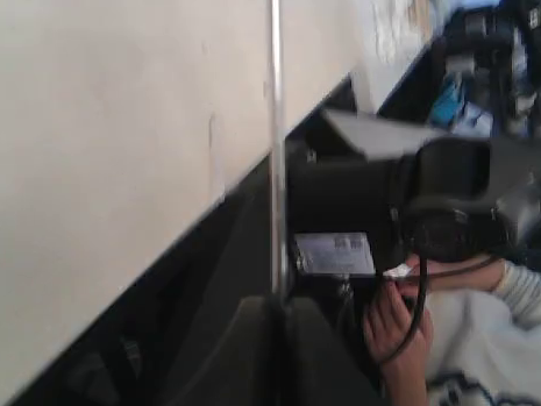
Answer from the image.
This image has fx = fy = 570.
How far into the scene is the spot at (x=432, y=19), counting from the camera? 51.0 in.
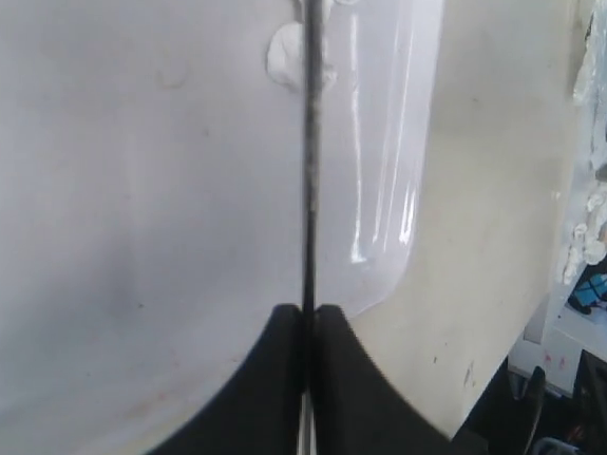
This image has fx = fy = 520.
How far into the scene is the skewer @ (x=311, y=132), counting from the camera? 7.9 in.
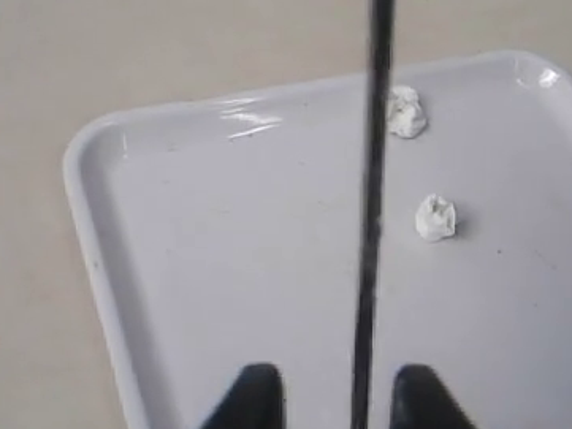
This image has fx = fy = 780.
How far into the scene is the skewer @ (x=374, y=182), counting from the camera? 14.0 in.
